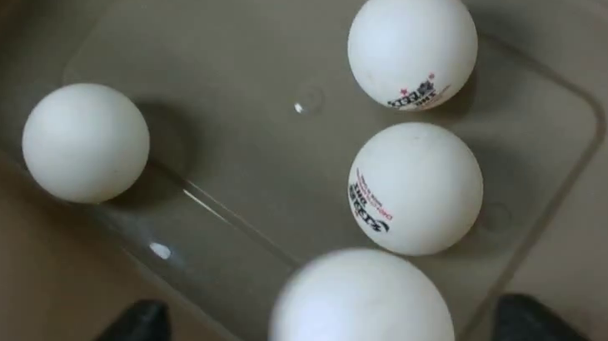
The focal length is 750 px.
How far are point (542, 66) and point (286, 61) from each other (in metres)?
0.085

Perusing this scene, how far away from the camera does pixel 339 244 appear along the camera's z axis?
9.63 inches

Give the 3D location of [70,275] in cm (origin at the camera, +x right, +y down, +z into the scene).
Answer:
(-7.1, 3.2, 22.9)

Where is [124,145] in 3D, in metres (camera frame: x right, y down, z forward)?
(-0.056, -0.008, 0.237)

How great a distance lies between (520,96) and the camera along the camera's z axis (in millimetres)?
243

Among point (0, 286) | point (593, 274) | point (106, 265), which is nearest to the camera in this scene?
point (0, 286)

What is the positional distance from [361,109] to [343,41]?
2.5 centimetres

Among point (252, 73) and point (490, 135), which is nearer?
point (490, 135)

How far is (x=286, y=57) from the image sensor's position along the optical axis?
0.858ft

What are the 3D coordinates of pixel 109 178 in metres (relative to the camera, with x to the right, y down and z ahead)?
(-0.061, 0.002, 0.236)

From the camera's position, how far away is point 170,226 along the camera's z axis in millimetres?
259

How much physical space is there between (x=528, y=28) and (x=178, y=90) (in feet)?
0.397

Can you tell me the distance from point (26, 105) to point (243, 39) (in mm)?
85

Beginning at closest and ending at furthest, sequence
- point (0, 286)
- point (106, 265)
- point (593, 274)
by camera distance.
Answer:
1. point (0, 286)
2. point (593, 274)
3. point (106, 265)

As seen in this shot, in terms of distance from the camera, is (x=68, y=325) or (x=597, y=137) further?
(x=597, y=137)

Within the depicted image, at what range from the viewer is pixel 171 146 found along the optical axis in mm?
264

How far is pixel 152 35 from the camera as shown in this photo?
0.274 metres

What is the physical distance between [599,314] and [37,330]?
0.519 feet

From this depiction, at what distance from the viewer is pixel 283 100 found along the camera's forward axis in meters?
0.259

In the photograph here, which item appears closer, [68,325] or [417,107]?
[68,325]

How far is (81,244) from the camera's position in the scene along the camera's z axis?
0.826 feet

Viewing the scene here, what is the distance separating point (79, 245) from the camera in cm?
25.0

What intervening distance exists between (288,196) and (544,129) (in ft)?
0.279
